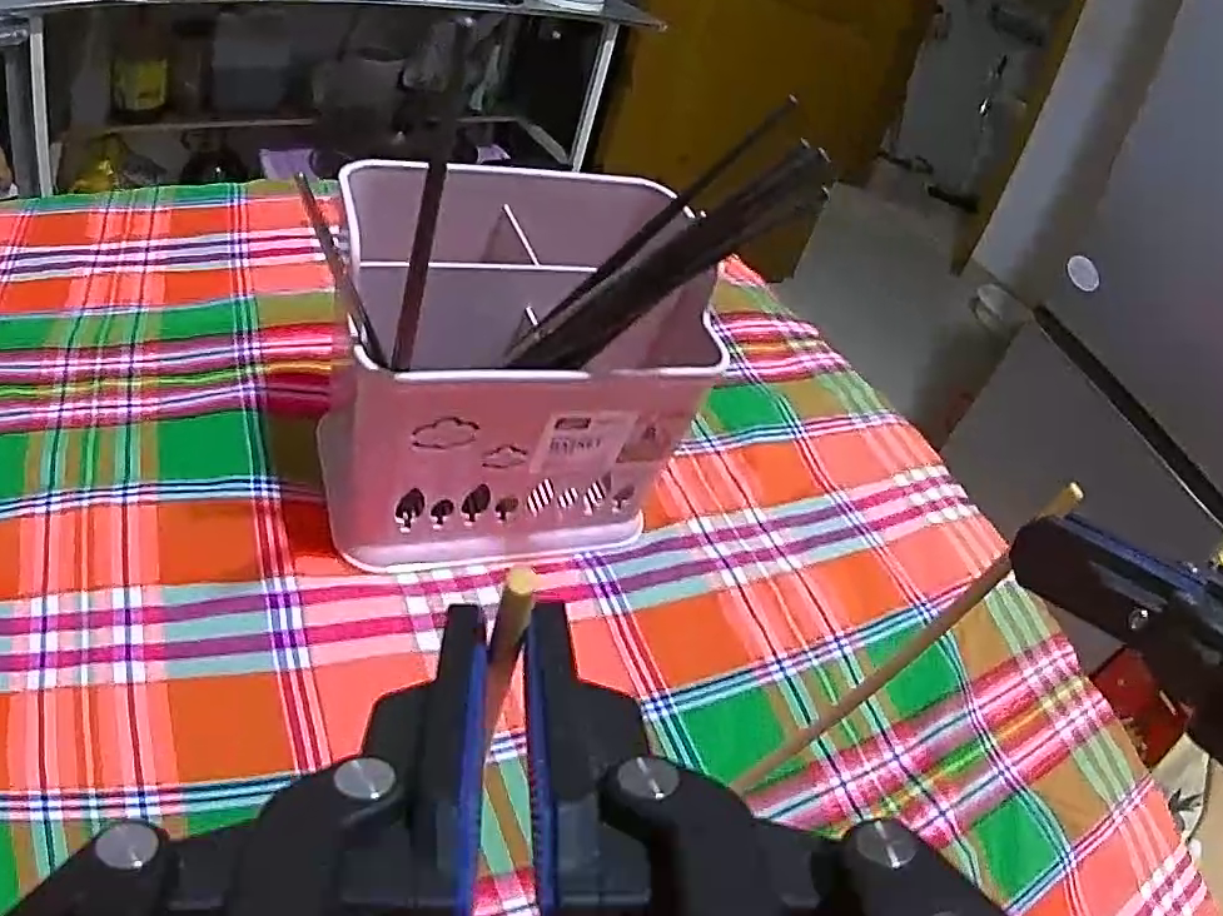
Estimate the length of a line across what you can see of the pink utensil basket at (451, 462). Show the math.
Actual span ≈ 17.1 cm
Opposite edges: (505, 168), (535, 559)
Apparent span = √((535 - 505)² + (559 - 168)²) = 392 px
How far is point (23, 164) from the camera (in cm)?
100.6
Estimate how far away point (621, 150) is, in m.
1.583
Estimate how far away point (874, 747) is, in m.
0.294
